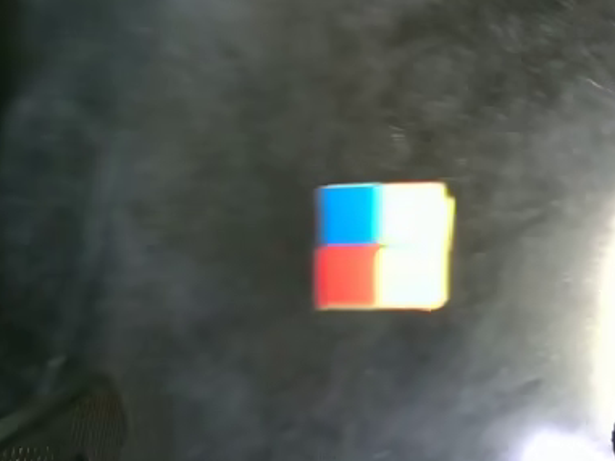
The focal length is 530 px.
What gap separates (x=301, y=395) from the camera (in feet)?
0.895

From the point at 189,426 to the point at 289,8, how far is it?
232 mm

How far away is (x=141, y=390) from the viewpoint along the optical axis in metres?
0.301

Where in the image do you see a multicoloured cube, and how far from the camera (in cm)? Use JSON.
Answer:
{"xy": [383, 247], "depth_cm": 21.7}

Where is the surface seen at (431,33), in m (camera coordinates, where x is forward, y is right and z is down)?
(0.265, 0.064, -0.102)

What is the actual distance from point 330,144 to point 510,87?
0.096 m

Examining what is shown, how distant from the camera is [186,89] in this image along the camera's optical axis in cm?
30.7

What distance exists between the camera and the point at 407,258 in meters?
0.214

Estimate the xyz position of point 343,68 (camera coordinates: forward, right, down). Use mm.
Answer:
(279, 20, -86)

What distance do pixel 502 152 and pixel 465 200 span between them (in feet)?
0.098

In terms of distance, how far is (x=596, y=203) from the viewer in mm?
234

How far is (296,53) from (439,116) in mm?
86

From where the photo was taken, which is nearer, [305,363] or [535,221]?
[535,221]

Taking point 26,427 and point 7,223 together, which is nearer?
point 26,427

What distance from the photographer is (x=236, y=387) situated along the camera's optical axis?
0.933 feet

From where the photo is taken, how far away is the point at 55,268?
0.324 m

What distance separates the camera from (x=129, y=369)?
304 mm

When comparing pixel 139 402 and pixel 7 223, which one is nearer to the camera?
pixel 139 402
